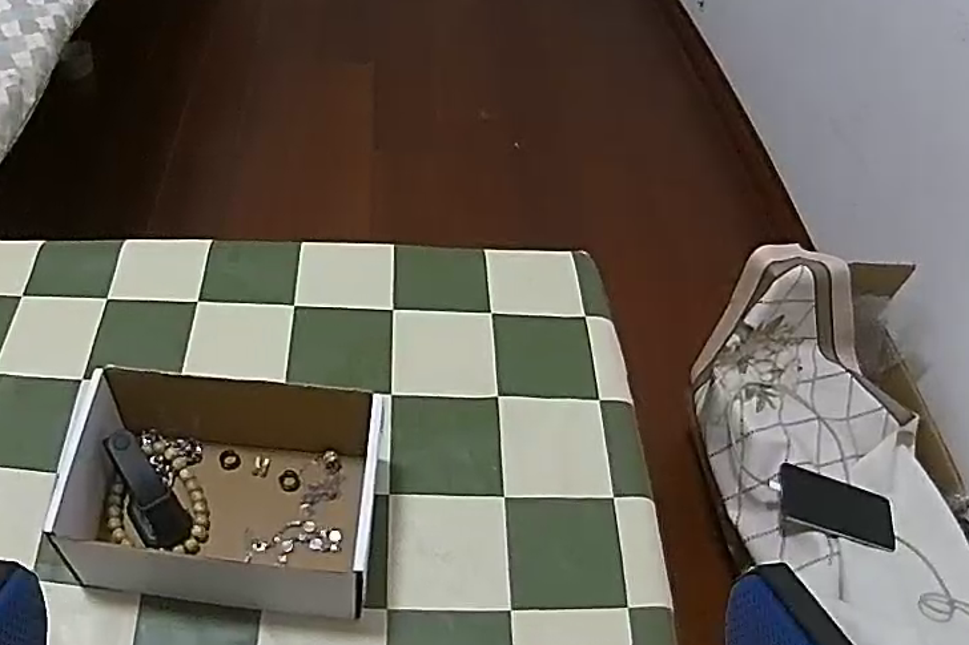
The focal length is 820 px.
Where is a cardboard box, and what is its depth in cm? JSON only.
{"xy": [290, 424], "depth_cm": 51.2}
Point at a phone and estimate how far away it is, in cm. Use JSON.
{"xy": [815, 502], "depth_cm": 77.3}
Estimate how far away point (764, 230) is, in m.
1.364
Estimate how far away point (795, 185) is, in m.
1.280
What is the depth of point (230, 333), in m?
0.596
